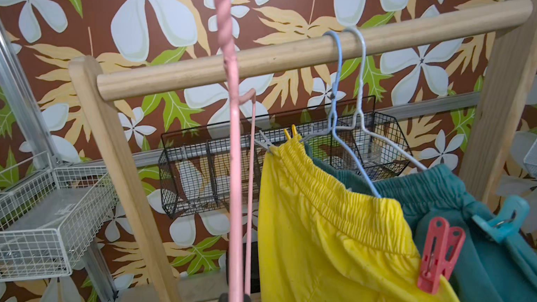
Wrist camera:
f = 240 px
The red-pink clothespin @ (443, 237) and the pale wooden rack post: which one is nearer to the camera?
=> red-pink clothespin
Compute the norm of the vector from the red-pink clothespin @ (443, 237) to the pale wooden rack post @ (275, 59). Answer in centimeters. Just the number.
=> 21.9
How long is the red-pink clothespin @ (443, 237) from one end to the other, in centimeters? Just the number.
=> 5.2
